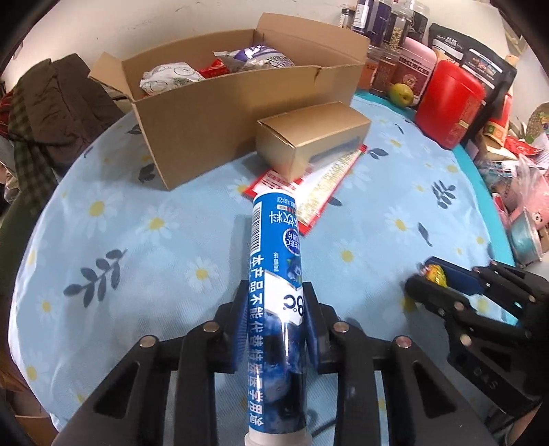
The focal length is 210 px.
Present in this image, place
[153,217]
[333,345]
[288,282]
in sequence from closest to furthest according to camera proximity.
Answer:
1. [333,345]
2. [288,282]
3. [153,217]

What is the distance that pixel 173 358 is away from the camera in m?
0.063

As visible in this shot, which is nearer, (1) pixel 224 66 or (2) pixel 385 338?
(2) pixel 385 338

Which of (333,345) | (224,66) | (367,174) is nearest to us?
(333,345)

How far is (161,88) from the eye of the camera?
0.186m

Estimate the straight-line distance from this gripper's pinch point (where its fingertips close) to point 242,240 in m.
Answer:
0.038

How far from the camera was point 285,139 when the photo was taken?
0.434 ft

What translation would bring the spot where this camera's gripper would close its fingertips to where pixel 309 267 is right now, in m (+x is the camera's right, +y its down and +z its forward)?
(0.024, -0.011, 0.006)

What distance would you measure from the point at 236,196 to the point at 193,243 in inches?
1.97

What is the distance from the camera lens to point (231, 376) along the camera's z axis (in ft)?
0.321

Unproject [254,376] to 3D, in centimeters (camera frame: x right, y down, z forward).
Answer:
(-0.9, 6.6, 7.9)

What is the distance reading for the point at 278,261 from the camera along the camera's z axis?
0.335 feet

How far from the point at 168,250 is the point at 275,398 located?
0.370ft

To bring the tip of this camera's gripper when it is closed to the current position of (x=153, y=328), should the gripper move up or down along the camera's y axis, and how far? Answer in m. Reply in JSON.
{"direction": "down", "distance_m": 0.025}

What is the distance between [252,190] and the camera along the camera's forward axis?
0.531 ft

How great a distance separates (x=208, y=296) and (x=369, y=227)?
0.424 ft

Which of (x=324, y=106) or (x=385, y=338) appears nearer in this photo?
(x=385, y=338)

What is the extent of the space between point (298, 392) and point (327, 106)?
0.213m

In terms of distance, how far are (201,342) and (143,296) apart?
0.246 ft

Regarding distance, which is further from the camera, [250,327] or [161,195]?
[161,195]

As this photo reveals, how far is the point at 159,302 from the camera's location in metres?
0.114

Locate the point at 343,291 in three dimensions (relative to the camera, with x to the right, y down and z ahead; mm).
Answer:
(46, 39, 129)

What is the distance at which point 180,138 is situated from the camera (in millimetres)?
129

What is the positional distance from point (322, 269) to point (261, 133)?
0.363ft

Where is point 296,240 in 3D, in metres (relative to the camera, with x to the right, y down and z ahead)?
(0.012, 0.005, 0.114)

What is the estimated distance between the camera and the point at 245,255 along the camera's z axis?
0.448 ft

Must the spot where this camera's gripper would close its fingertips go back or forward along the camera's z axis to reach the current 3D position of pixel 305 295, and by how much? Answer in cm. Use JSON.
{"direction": "back", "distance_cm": 2.8}
